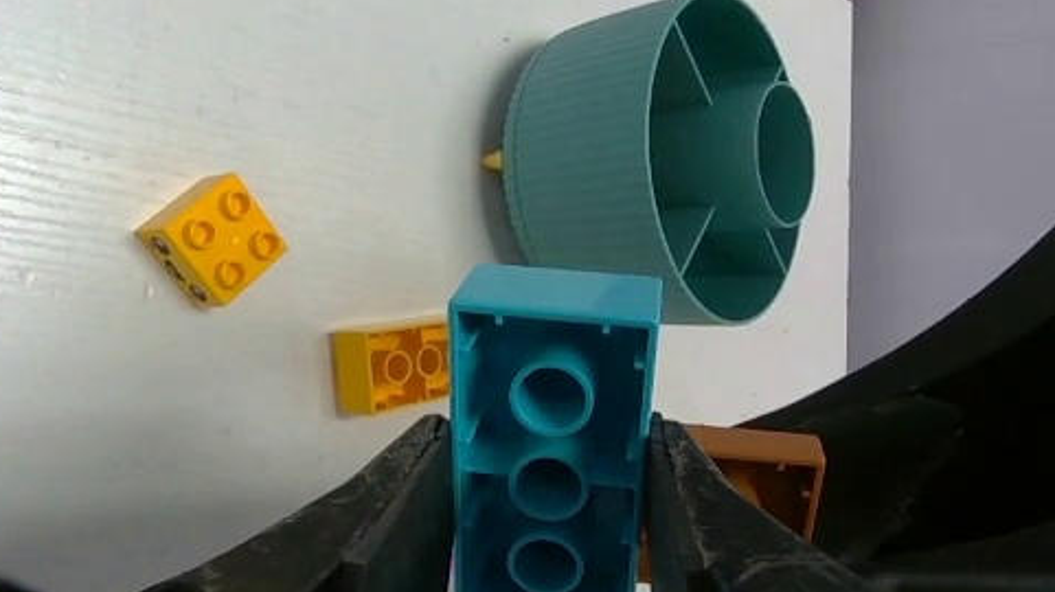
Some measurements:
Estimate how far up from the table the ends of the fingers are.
about 18.2 centimetres

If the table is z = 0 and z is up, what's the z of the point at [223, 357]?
about 0.0 centimetres

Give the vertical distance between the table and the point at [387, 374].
about 1.5 centimetres

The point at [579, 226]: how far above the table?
about 5.7 centimetres

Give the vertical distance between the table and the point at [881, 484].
about 21.7 centimetres

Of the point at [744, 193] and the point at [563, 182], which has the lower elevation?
the point at [563, 182]

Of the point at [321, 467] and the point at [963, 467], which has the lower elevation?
the point at [321, 467]

